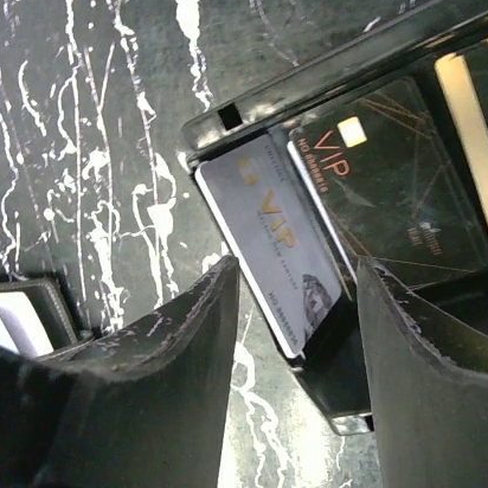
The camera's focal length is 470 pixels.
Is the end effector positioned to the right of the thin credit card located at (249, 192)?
Yes

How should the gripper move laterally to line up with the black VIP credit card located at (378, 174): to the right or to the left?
right

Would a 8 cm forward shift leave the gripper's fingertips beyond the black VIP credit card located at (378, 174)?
Yes

